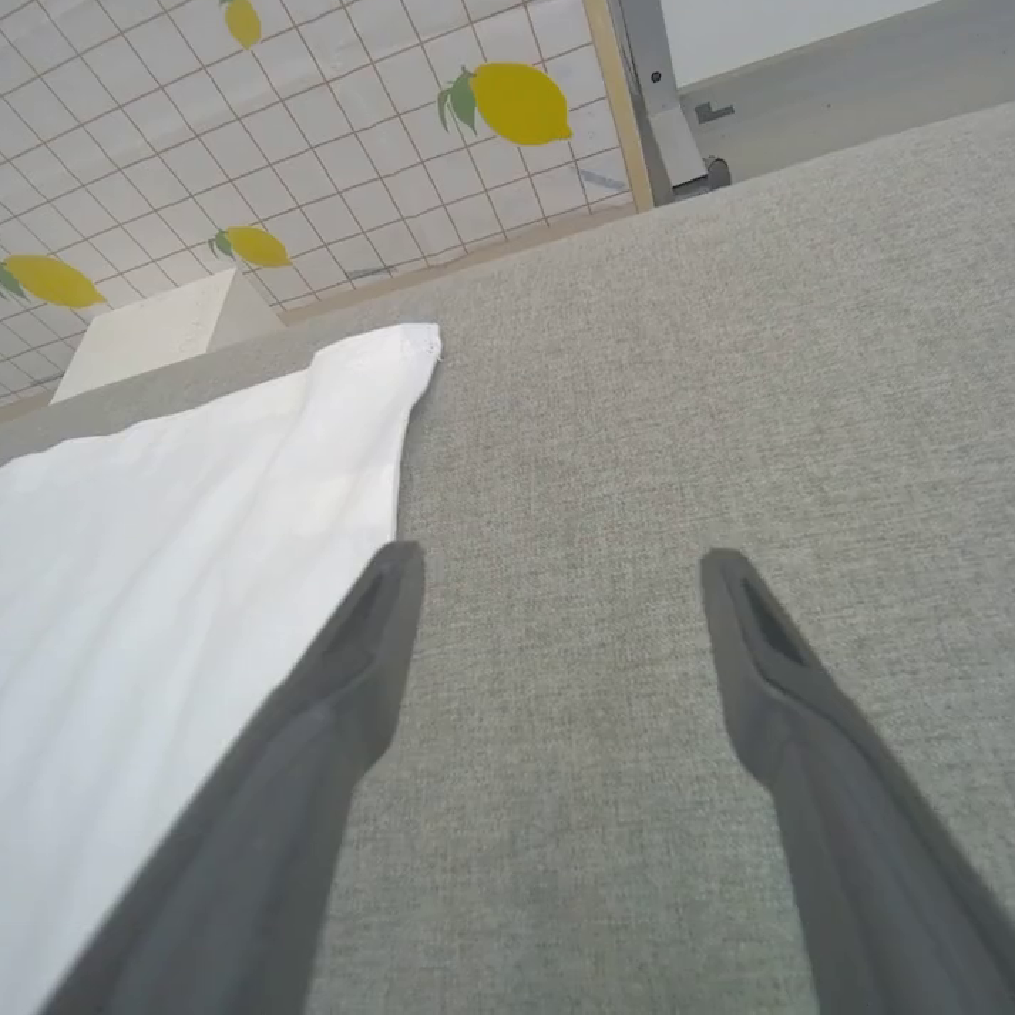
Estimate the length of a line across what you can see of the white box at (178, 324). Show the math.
Actual span: about 24.5 cm
Edge pixels: (71, 359), (262, 297)
Span in the image = sqrt((262 - 71)^2 + (359 - 297)^2) = 201 px
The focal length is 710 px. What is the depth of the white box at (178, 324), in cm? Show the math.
Distance = focal length * actual span / span in the image = 710 * 24.5 / 201 = 86.5 cm
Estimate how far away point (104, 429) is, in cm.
29.6
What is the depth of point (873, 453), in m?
0.166
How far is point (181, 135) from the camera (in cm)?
69.5
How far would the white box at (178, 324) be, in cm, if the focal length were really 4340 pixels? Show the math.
Distance = focal length * actual span / span in the image = 4340 * 24.5 / 201 = 529.0 cm
